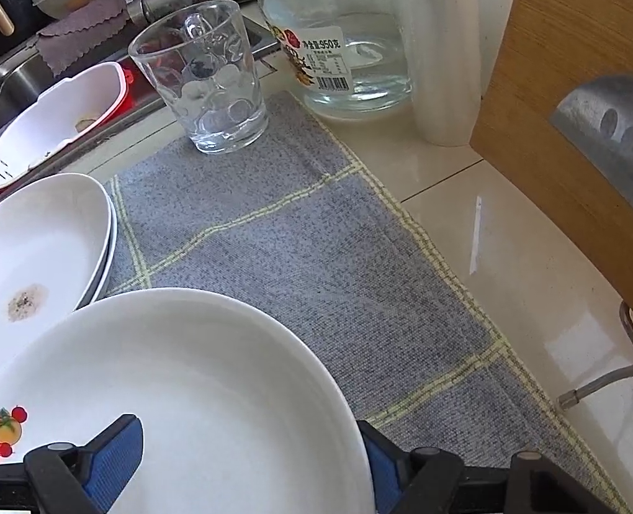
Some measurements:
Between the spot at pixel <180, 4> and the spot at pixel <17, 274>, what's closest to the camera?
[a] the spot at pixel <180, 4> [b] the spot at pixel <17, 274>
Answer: [b]
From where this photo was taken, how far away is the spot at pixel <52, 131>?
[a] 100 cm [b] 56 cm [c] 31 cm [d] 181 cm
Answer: [b]
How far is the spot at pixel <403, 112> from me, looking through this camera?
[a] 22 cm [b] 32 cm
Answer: [b]
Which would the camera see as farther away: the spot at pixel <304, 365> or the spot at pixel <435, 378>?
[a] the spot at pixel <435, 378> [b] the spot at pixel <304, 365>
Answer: [a]
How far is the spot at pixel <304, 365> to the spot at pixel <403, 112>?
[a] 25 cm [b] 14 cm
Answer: [a]
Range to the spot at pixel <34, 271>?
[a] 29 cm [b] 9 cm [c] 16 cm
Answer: [a]
